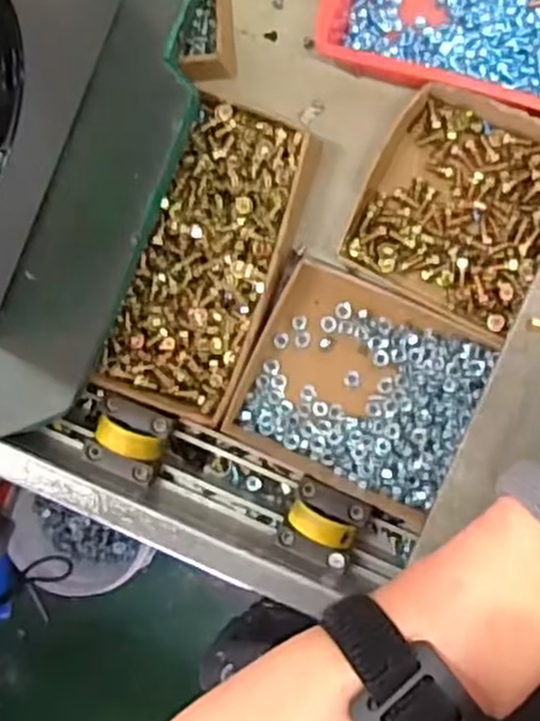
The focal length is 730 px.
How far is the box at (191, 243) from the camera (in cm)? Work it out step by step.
Opposite edges: (267, 116), (153, 407)
Real size ≈ 22.1 cm
Size in pixels = sqrt((267 - 153)^2 + (407 - 116)^2) = 313 px
Depth = focal length * real size / size in pixels = 730 * 22.1 / 313 = 51.5 cm
